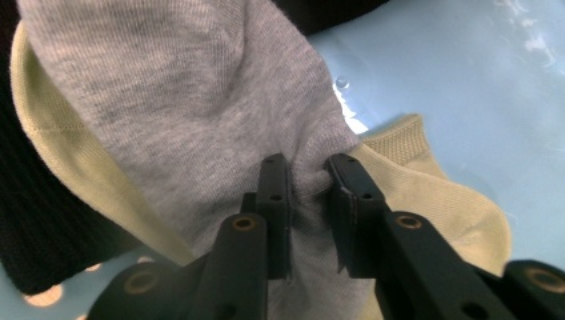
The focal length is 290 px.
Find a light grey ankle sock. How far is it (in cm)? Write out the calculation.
Location: (191, 79)
Opposite edges: (143, 194), (317, 56)
Span in pixels = √((317 − 143)² + (194 − 56)²) = 222 px
Real span ≈ 6.5 cm
Depth = focal length × real span / span in pixels = 290 × 6.5 / 222 = 8.5 cm
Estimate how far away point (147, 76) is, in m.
0.079
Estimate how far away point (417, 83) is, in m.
0.118
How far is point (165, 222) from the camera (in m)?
0.084
